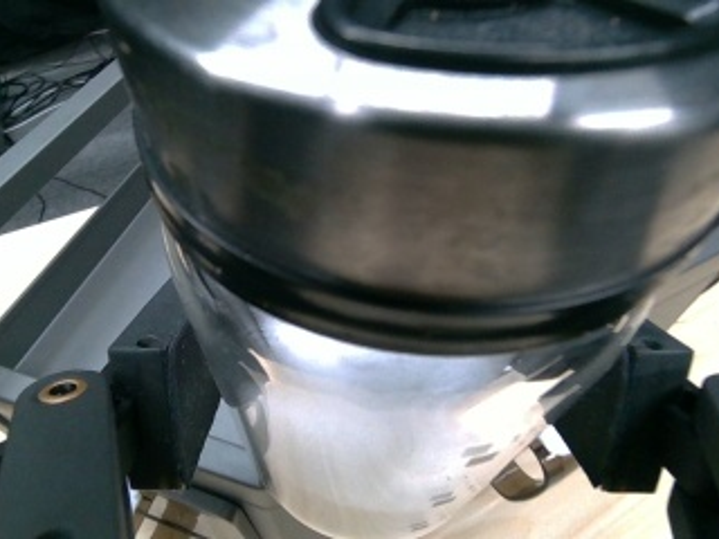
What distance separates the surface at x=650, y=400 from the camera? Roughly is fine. About 76 mm
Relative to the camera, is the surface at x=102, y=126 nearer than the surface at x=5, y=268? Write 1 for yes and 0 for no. 1
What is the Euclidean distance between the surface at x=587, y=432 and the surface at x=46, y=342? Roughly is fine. About 189 mm
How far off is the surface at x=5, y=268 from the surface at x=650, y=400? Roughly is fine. About 454 mm
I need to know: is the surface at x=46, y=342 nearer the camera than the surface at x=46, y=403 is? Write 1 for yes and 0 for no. 0
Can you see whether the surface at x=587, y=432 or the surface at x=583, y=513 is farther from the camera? The surface at x=583, y=513
